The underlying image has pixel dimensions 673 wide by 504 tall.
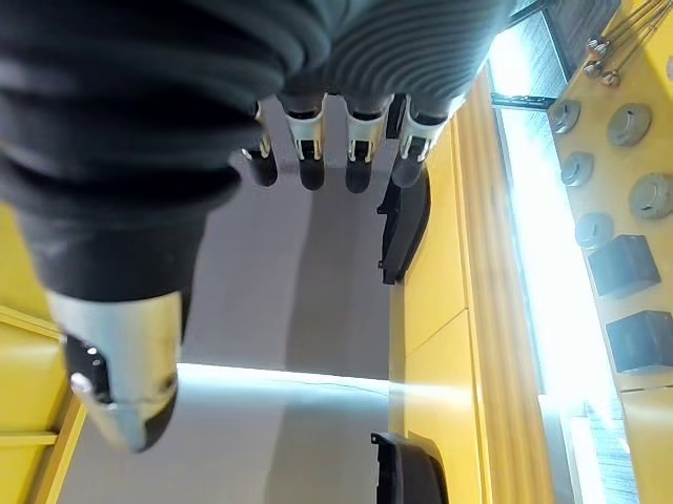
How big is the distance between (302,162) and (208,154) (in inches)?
3.86

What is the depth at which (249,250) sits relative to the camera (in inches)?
42.75

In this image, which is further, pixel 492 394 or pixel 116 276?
pixel 492 394

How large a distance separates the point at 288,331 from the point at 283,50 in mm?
954

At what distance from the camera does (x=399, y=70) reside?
0.081m

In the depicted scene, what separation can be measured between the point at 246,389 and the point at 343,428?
0.284m

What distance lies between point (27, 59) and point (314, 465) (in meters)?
0.970

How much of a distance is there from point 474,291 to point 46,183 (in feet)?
0.963

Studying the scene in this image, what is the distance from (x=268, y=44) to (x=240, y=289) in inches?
39.61

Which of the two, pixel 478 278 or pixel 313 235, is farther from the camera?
pixel 313 235

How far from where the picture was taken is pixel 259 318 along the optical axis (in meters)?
0.994

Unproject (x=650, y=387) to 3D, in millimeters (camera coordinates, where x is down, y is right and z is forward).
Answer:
(214, 590, 578)

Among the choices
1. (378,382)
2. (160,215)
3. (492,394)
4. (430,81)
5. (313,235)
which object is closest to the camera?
(160,215)

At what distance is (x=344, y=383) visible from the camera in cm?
93.3

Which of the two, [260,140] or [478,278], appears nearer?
[260,140]

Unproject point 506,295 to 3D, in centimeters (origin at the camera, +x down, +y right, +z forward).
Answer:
(2.4, 16.1, 28.4)

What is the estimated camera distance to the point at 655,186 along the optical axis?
0.608 meters

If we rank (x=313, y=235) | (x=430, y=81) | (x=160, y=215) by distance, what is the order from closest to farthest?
(x=160, y=215)
(x=430, y=81)
(x=313, y=235)

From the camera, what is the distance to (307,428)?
883 mm

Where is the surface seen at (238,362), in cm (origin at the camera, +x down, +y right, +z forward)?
(27.0, -23.0, 94.1)

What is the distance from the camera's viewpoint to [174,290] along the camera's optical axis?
73 millimetres

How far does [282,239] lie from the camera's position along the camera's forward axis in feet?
3.640

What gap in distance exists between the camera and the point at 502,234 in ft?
1.017
